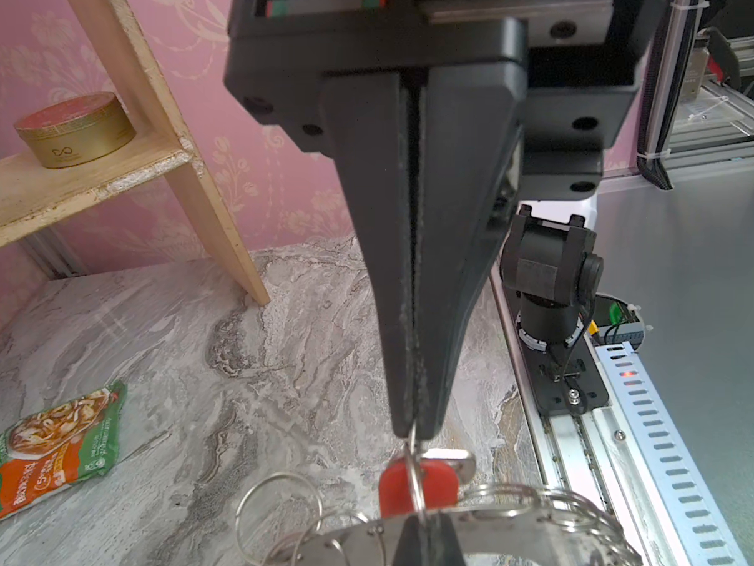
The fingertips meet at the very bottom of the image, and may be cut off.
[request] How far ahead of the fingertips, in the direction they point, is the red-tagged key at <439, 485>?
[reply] 14 mm.
